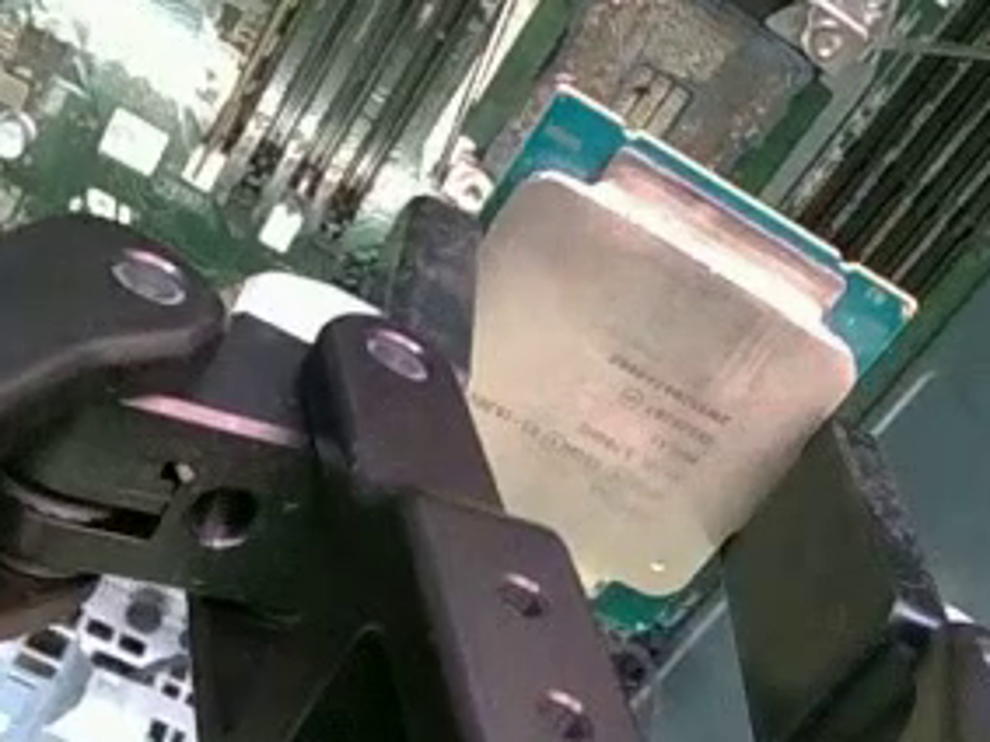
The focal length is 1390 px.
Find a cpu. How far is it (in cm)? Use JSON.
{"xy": [655, 386], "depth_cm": 14.6}
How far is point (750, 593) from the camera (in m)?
0.15
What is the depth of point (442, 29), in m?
0.30
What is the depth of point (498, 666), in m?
0.08
